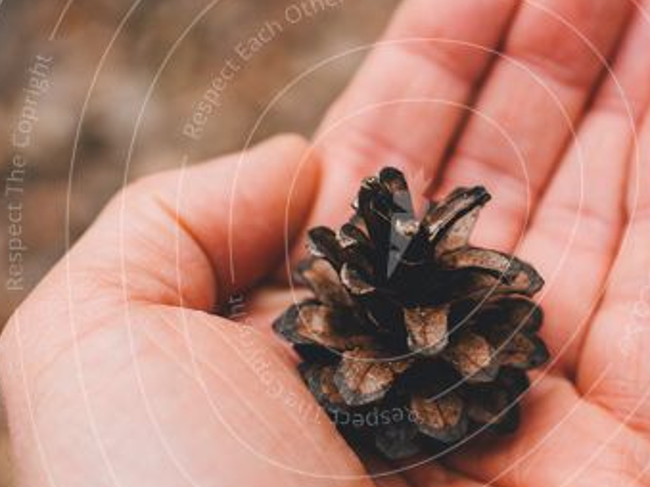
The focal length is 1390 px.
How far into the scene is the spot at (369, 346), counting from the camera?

210 millimeters

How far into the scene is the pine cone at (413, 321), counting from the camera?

207 millimeters

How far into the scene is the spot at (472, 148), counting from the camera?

247 millimeters

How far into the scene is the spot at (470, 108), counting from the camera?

248 millimeters

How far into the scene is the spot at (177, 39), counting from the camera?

299 millimeters

